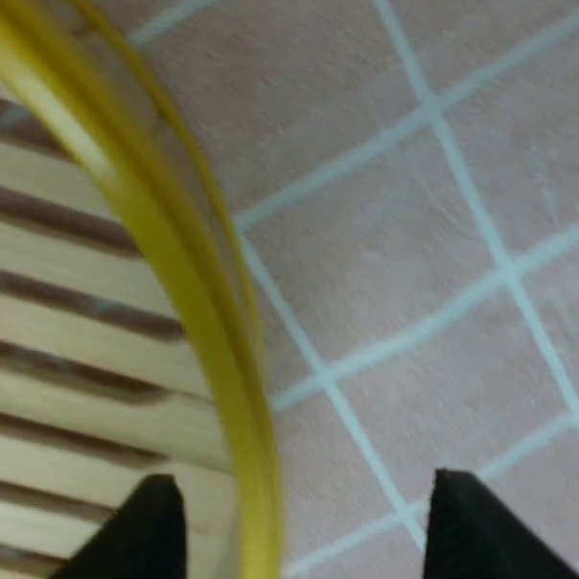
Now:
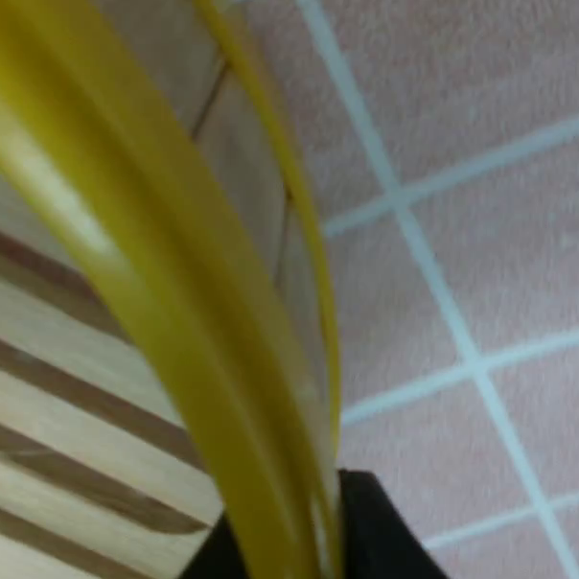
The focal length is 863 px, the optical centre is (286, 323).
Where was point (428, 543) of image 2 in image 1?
[311, 557]
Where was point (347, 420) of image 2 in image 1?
hidden
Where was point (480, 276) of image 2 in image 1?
[303, 293]
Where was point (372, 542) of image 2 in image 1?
on the gripper
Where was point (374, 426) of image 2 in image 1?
hidden
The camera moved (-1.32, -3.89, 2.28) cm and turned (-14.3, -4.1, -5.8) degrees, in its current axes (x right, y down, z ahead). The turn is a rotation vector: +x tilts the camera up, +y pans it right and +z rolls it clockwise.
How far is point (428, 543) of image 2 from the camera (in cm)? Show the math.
In image 1: (311, 557)
Lens distortion: small
Without the rotation = (311, 557) rotated by (14.3, 4.1, 5.8) degrees = (359, 341)
Disparity in y = 341 - 543 = -202 px
Pixels from centre = 341 - 323 = 18 px
Depth = (focal length * move down - pixels from centre * move ahead) / disparity = (863 * (-3.89) - 18 * 2.28) / (-202) = (-3357.07 - 41.04) / (-202) = -3398.11 / (-202) = 16.8 cm
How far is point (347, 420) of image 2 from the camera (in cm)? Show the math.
In image 1: hidden, so can't triangulate
Depth: about 15.4 cm
